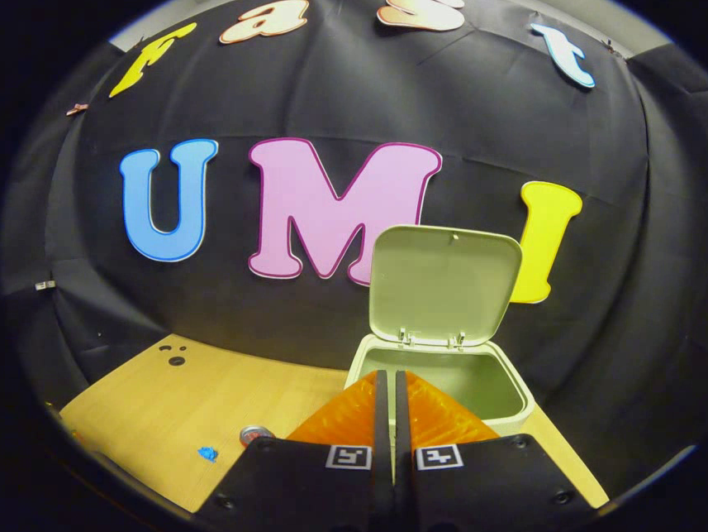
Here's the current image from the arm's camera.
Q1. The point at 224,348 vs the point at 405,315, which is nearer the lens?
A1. point at 405,315

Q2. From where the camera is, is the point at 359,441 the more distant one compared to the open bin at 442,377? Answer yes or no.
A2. no

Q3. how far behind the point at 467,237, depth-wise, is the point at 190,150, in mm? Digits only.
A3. 103

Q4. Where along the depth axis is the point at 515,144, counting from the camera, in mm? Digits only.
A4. 375

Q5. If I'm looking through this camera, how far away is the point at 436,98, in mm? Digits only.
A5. 364

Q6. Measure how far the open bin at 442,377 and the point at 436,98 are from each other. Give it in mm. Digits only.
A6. 535

